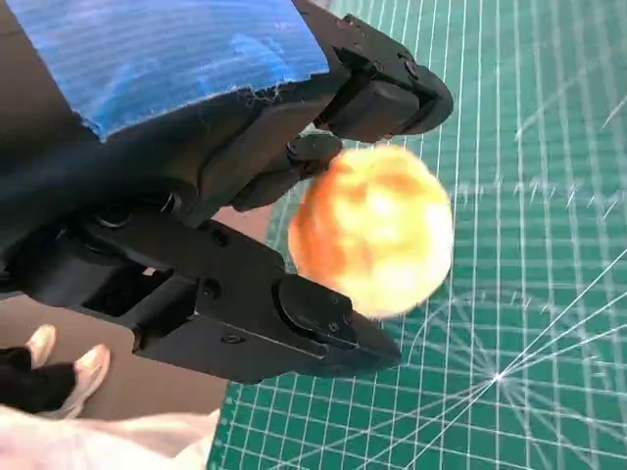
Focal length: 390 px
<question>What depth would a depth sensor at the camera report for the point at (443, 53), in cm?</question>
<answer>24.0 centimetres</answer>
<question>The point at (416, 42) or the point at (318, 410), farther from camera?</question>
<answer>The point at (416, 42)</answer>
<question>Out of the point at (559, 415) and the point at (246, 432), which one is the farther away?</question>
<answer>The point at (246, 432)</answer>
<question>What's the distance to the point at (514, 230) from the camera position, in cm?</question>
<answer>17.3 centimetres</answer>
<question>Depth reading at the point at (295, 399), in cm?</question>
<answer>18.3 centimetres</answer>
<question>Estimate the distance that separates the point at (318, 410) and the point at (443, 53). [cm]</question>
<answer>22.1 centimetres</answer>
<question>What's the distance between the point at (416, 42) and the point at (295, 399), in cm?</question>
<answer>23.4 centimetres</answer>
